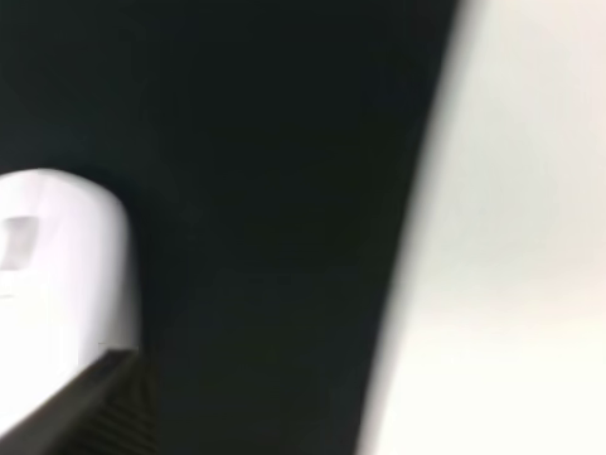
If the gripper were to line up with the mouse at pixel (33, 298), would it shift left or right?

Left

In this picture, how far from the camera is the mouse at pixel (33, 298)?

276 millimetres

